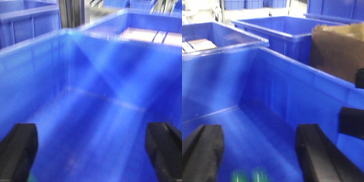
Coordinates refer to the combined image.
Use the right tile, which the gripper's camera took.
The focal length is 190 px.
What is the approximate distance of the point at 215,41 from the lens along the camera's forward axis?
0.797m

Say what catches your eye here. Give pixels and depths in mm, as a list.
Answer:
- blue bin (292,87): 401 mm

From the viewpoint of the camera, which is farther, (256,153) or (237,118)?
(237,118)

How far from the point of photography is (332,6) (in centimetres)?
90.5

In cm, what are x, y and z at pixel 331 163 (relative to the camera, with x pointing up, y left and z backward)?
(-2.9, -2.3, -7.8)

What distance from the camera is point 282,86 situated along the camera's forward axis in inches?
16.97

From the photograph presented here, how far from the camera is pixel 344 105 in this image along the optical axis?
294 mm

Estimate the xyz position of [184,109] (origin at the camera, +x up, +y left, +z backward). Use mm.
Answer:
(-45, 212, -439)

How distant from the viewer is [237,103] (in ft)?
1.696

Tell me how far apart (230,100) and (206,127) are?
0.406 m

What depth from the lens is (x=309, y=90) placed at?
36.1 cm

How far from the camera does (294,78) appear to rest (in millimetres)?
385

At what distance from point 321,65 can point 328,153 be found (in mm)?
501

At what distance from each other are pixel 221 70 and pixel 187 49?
339 millimetres

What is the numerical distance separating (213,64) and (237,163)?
8.84 inches

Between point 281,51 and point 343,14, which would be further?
point 343,14

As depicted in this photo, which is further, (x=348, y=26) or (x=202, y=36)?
(x=202, y=36)

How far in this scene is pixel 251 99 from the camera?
0.533 metres
